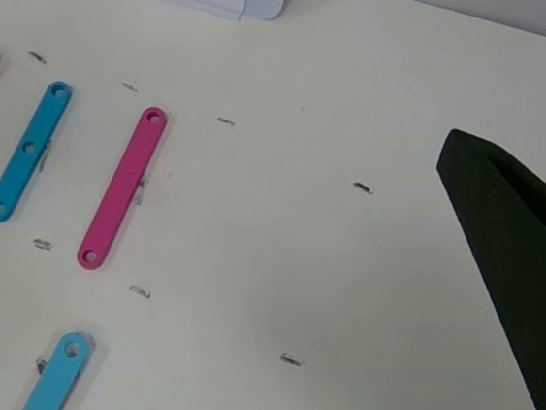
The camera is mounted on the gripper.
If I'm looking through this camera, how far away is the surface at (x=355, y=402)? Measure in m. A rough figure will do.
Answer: 0.40 metres.
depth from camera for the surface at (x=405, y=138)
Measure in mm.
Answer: 467 millimetres.
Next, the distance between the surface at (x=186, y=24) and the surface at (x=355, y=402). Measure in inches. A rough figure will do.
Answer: 12 inches.
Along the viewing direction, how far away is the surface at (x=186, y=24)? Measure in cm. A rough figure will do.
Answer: 49 centimetres.
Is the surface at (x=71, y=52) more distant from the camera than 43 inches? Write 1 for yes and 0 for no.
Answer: 0
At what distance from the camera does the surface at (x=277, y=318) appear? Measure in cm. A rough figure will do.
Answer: 41 centimetres.
